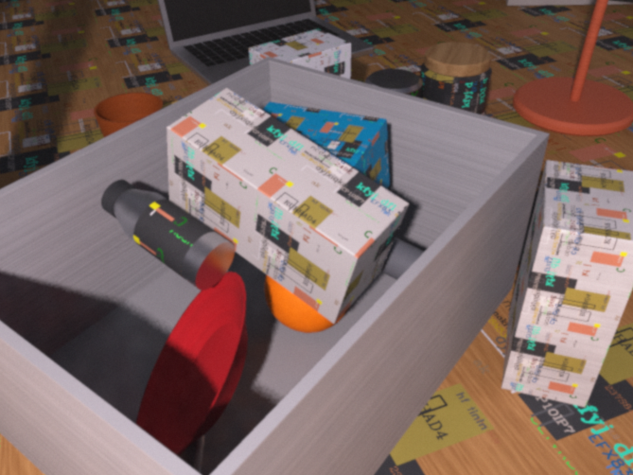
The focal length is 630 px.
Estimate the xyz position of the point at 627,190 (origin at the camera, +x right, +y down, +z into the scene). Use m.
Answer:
(0.223, -0.034, 0.461)

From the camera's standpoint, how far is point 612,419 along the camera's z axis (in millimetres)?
504

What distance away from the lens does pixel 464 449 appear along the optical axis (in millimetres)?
482

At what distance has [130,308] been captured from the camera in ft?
1.972

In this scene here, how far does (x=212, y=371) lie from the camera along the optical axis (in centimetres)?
46.9

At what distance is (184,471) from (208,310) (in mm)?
239

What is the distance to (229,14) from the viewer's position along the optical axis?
1158mm

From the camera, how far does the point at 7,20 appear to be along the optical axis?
4.253 feet

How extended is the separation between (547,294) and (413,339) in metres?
0.109

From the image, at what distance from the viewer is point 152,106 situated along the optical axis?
79.8 centimetres

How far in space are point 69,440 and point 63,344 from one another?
218mm

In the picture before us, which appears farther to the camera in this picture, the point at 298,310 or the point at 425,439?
the point at 298,310

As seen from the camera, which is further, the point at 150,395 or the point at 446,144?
the point at 446,144

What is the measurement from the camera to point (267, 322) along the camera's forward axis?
1.923 ft

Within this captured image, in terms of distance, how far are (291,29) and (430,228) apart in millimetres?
685

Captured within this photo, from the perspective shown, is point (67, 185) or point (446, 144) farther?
point (446, 144)

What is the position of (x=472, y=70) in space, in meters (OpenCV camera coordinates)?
(0.183, -0.196, 0.745)

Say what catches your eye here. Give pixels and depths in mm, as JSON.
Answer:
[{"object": "box", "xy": [282, 202], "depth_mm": 415}, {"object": "bottle", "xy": [169, 234], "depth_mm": 465}, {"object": "laptop", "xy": [237, 27], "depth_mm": 1173}, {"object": "plate", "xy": [197, 367], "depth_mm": 498}]
